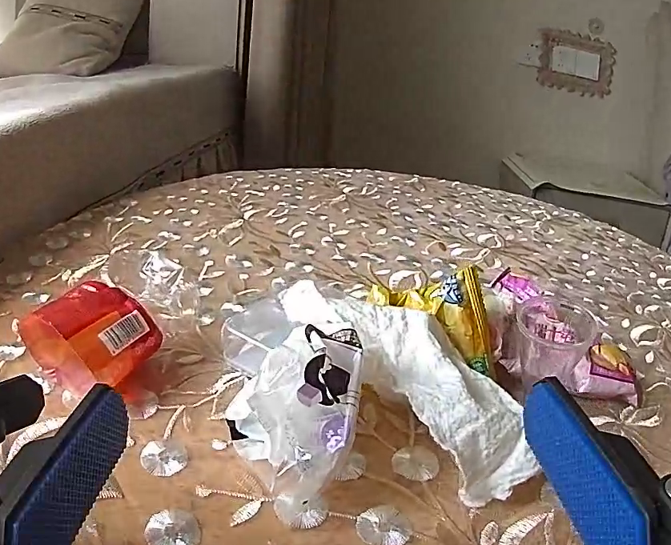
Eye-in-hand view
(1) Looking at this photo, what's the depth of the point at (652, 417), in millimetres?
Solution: 265 mm
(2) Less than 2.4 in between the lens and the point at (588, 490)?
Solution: nope
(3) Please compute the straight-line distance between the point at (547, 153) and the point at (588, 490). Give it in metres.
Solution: 1.586 m
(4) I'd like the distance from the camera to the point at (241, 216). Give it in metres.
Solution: 0.514 m
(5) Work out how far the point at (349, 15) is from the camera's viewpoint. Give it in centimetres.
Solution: 132.6 cm
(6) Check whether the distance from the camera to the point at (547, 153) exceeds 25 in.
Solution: yep
